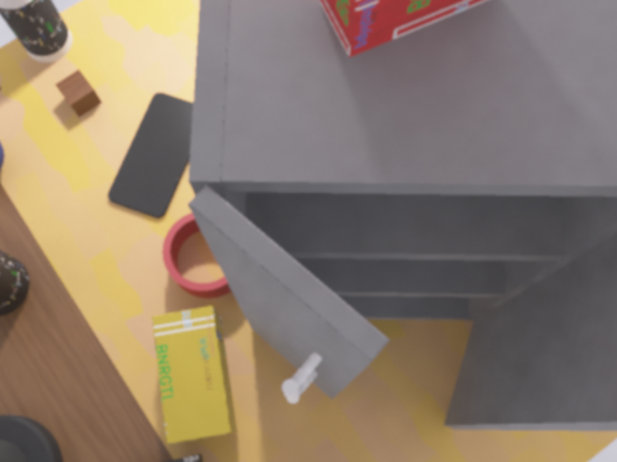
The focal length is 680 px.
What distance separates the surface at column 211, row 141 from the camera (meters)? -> around 0.356 metres
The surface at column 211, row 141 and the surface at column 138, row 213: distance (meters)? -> around 0.490 metres
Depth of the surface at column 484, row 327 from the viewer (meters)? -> around 0.714 metres
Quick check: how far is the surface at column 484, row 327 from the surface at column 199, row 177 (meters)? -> around 0.454 metres
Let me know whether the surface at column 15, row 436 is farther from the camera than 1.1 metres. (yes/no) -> no
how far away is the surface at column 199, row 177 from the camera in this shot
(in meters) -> around 0.351 metres
